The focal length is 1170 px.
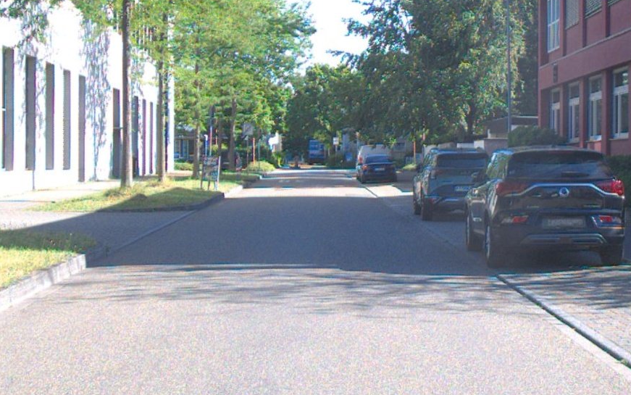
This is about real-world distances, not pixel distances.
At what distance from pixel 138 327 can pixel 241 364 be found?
2.17 metres

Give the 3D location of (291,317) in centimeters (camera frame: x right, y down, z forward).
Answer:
(-22, 106, 1097)

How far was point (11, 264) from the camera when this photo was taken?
14.6 m

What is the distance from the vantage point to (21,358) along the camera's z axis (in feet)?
29.9

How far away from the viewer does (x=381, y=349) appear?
9.16 metres

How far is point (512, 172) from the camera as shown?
15.6 meters

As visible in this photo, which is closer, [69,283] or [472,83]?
[69,283]

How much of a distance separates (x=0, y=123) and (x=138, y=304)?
86.0 ft

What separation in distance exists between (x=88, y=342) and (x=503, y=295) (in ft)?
17.0

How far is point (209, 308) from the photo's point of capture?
460 inches

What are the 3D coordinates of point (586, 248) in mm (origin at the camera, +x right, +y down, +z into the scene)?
(3713, 671, 15988)

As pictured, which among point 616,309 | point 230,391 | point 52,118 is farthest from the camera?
point 52,118

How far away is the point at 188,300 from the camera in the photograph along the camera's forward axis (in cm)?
1234

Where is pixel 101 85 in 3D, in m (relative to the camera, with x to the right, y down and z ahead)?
(-9.84, -4.95, 54.08)

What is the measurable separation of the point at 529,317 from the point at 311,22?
67.5 m

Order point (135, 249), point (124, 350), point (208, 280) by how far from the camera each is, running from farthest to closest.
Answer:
point (135, 249) > point (208, 280) > point (124, 350)

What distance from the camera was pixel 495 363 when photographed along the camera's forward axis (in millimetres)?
8760

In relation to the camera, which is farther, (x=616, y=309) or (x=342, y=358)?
(x=616, y=309)

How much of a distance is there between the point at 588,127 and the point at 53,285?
1010 inches

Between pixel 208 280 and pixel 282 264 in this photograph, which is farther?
pixel 282 264

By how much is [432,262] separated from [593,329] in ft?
20.8

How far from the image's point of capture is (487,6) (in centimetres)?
5402

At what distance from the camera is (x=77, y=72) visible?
48524mm
